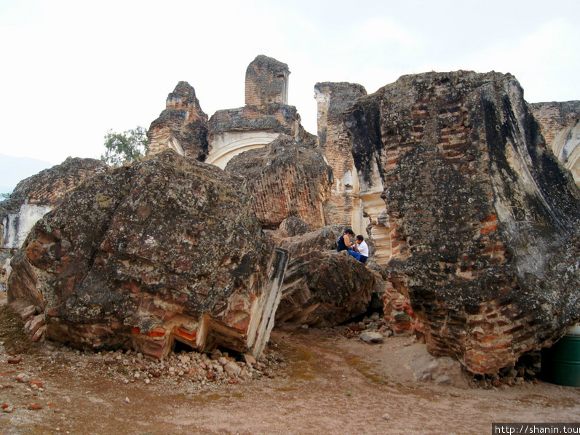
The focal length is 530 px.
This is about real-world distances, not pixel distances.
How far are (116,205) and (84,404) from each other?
184 cm

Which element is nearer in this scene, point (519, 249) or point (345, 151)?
point (519, 249)

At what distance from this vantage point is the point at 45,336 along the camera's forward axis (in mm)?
4539

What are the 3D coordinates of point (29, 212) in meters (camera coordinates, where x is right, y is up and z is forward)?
(-6.26, 0.13, 12.70)

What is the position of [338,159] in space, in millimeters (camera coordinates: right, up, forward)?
(1487, 1791, 16272)

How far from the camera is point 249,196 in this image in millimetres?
5101

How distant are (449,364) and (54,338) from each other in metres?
3.49

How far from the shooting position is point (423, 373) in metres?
4.92

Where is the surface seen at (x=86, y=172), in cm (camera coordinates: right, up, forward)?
(-476, 105, 1237)

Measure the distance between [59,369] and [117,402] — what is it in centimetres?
83

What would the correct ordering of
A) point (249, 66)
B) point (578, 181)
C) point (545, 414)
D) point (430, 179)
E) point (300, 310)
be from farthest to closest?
point (249, 66)
point (578, 181)
point (300, 310)
point (430, 179)
point (545, 414)

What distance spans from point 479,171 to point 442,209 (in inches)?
18.3

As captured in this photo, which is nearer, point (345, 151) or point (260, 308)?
point (260, 308)

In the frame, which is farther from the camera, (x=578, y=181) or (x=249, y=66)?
(x=249, y=66)

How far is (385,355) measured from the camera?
5.82 m

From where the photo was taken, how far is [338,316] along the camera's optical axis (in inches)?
285

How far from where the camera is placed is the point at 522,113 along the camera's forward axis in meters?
5.43

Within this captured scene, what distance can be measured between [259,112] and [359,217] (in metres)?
5.14

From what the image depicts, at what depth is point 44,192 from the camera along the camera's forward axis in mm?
12647

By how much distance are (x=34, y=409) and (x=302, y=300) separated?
4012mm

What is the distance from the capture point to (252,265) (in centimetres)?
467

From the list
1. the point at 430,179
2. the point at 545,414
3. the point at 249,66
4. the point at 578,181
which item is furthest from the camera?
the point at 249,66

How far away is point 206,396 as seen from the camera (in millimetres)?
3979
